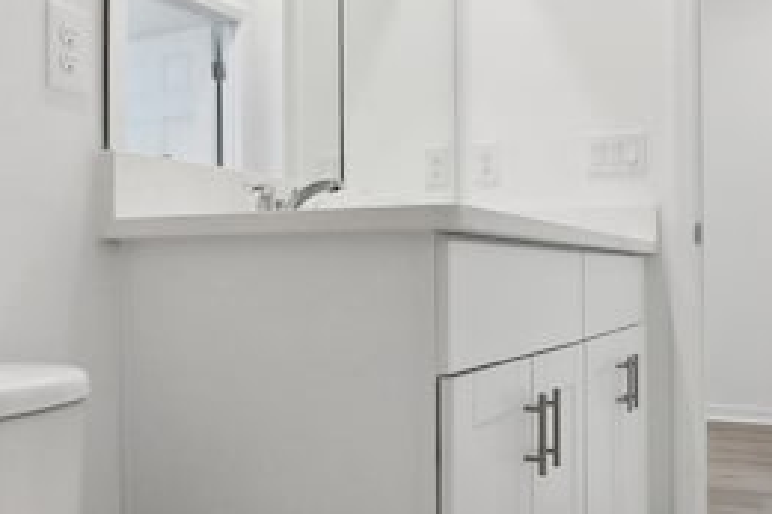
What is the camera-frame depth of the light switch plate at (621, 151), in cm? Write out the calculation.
Opposite edges: (588, 154), (647, 154)
Real size across the view ≈ 15.0 cm
Size in pixels = 647 - 588 = 59 px
Focal length ≈ 900 px
Distance from the camera = focal length * real size / size in pixels = 900 * 15.0 / 59 = 228.8 cm
